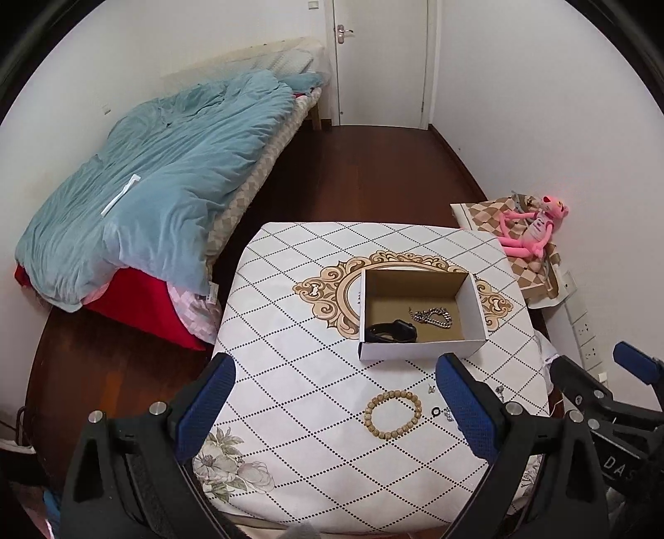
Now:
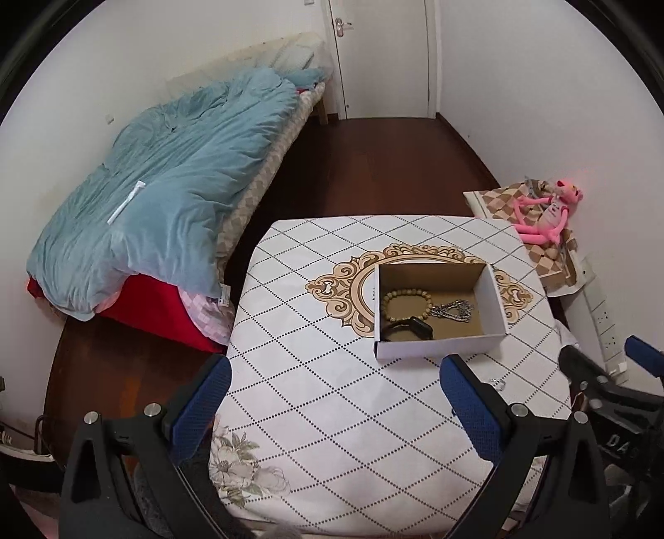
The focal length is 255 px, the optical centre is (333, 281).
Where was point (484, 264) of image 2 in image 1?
[466, 274]
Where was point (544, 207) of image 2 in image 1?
[529, 222]
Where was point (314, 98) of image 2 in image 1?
[309, 102]
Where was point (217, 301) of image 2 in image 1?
[205, 298]
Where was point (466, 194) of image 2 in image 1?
[453, 206]
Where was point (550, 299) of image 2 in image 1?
[531, 310]
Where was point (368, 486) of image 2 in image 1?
[351, 482]
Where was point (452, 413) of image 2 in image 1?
[433, 414]
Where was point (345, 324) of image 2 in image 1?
[330, 325]
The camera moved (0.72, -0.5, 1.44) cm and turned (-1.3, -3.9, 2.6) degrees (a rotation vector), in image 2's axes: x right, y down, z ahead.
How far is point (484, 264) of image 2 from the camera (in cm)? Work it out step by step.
Same point in image 1: (466, 274)
Lens distortion: too large to triangulate
Depth by eye ≈ 33.6 cm
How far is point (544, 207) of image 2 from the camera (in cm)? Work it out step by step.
Same point in image 1: (529, 222)
Lens distortion: too large to triangulate
Depth by eye ≈ 69.6 cm
